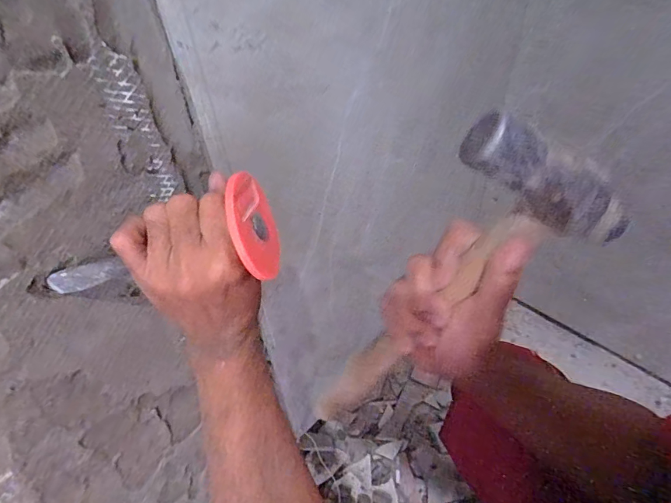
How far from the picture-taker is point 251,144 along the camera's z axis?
39.3 centimetres

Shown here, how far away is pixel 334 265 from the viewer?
0.614 m

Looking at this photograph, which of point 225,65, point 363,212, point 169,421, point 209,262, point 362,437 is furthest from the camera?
point 362,437

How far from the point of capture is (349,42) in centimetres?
42.3

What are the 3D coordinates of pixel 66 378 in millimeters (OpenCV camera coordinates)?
(-242, 114, 370)

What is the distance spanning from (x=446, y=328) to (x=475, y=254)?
0.057 meters

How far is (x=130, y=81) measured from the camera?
297 millimetres

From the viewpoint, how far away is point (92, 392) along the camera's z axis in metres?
0.397

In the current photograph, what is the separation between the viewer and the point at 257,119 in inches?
15.23

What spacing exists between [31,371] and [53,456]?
0.377ft

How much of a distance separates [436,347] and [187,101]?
10.88 inches

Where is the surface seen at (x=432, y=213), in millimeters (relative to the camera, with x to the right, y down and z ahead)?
(167, -66, 709)

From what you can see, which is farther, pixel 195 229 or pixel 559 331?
pixel 559 331

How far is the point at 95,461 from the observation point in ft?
1.459

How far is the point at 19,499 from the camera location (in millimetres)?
405

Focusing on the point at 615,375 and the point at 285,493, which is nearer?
the point at 285,493

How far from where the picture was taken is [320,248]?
0.556 meters

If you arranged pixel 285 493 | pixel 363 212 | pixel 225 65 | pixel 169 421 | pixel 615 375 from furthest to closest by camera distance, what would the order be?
pixel 615 375 > pixel 363 212 > pixel 169 421 > pixel 225 65 > pixel 285 493

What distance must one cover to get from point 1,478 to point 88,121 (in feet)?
1.120

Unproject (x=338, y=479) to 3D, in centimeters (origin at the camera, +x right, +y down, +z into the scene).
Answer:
(0.5, 42.1, 75.8)

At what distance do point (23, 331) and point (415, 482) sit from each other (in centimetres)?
70.4

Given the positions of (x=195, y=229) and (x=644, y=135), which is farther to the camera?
(x=644, y=135)

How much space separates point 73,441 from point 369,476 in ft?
1.784
